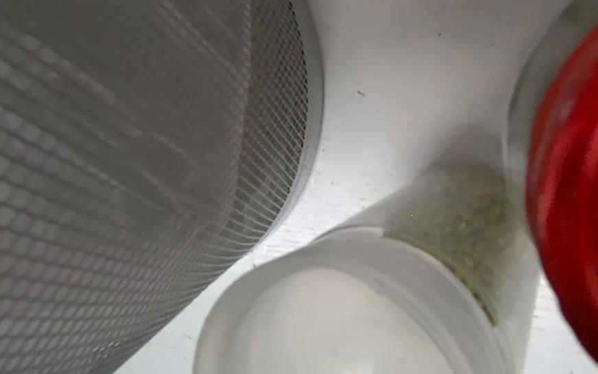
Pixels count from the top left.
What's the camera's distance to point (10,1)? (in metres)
0.101 m
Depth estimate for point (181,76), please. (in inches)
5.4 in
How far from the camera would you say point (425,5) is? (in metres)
0.183 m
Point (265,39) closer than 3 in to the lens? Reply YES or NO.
NO
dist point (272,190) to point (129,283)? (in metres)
0.069 m
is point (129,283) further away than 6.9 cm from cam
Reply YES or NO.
YES
